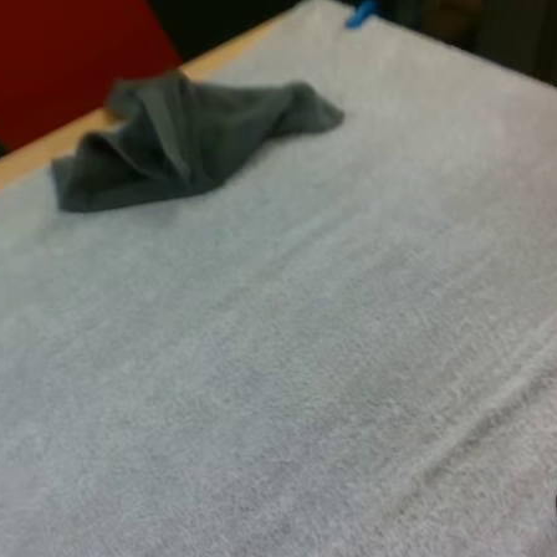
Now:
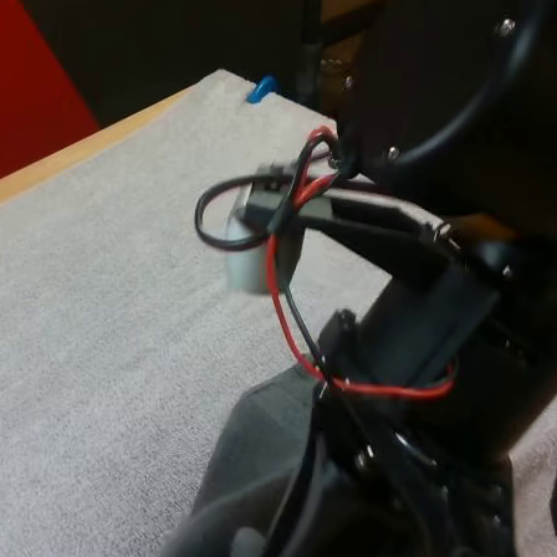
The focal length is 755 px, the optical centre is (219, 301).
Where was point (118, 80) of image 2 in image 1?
[207, 16]
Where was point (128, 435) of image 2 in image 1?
[220, 378]
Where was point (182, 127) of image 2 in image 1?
[275, 57]
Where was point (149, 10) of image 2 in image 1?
out of view
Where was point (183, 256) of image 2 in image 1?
[277, 192]
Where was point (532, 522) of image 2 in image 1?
out of view
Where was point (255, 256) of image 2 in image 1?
moved
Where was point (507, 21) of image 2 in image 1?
out of view
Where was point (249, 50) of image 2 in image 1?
out of view
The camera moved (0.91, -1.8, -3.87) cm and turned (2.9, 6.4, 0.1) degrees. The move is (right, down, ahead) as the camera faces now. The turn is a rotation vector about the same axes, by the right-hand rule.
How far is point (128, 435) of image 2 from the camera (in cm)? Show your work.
In image 1: (220, 378)
Lens distortion: small
Without the rotation = (220, 378) rotated by (-2.9, -6.4, -0.1) degrees = (135, 418)
Disparity in y = 418 − 435 = -17 px
Pixels from centre = 418 − 301 = 117 px
Depth = (focal length × move down − pixels from centre × move ahead) ÷ disparity = (755 × (-1.8) − 117 × (-3.87)) ÷ (-17) = (-1359 − (-452.79)) ÷ (-17) = -906.21 ÷ (-17) = 53.3 cm
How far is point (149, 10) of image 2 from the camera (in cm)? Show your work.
In image 1: out of view, so can't triangulate
Estimated depth ≈ 103.7 cm
